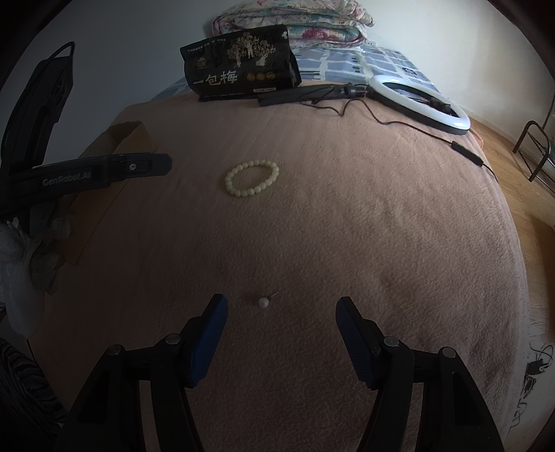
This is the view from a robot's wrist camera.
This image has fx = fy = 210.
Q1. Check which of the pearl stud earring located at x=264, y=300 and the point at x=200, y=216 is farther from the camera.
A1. the point at x=200, y=216

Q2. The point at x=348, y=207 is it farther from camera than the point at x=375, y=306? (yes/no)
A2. yes

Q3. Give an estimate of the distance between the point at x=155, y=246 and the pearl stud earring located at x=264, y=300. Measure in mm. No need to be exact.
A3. approximately 140 mm

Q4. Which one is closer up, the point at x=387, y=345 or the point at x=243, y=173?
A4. the point at x=387, y=345

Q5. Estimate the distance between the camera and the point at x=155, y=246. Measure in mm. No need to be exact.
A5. approximately 209 mm

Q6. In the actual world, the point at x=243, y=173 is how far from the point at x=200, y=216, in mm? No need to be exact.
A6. approximately 74 mm

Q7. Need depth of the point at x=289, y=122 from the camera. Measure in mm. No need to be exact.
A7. approximately 296 mm

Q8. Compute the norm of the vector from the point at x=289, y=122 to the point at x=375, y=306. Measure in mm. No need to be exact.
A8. approximately 283 mm

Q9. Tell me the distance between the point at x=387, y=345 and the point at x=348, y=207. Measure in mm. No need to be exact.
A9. approximately 160 mm

